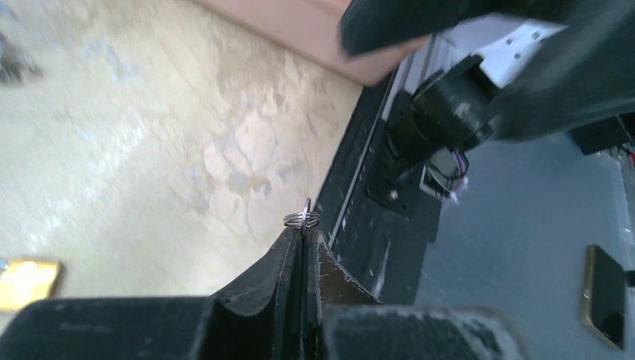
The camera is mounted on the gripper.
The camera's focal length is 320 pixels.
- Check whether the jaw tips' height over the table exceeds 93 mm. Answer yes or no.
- yes
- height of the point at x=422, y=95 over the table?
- ~119 mm
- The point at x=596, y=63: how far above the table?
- ~298 mm
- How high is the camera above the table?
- ~324 mm
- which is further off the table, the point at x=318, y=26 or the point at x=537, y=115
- the point at x=537, y=115
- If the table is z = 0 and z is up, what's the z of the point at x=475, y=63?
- ~158 mm
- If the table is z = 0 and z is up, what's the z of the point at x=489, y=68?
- ~163 mm
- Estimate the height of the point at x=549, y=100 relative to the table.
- ~291 mm
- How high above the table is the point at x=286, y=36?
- ~25 mm
